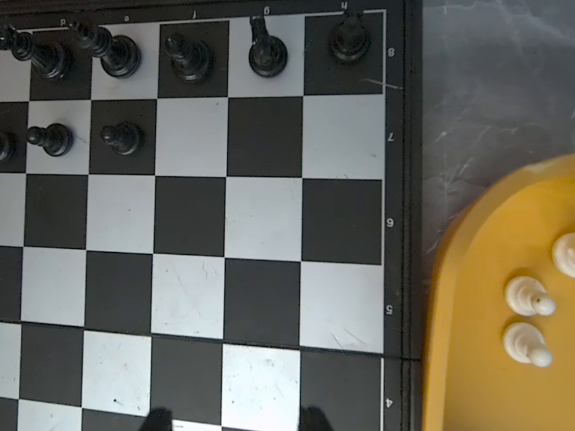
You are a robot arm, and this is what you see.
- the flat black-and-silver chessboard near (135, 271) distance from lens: 217 mm.
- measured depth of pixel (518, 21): 218 mm.
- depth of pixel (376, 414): 211 mm.
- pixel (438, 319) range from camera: 162 mm.
